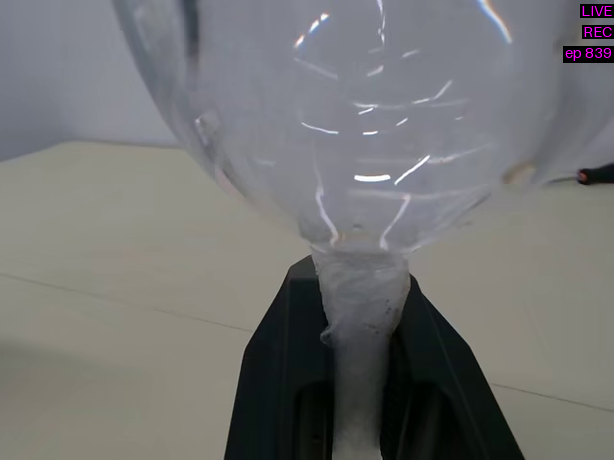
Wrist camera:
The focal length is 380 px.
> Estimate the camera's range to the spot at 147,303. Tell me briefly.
Estimated at 30.0cm.
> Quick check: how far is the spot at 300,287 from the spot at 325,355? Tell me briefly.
approx 1.5cm
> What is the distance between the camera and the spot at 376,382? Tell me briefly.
Around 6.6cm.
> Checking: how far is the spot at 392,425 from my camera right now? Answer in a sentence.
I'd estimate 6.4cm.
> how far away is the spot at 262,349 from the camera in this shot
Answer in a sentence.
The spot at 262,349 sits about 6.4cm away.
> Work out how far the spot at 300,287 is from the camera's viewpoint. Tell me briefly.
Estimated at 7.4cm.
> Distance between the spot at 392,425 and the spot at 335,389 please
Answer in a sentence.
It's about 1.2cm.
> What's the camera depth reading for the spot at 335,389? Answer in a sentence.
That's 6.2cm.
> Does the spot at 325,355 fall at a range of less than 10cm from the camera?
yes
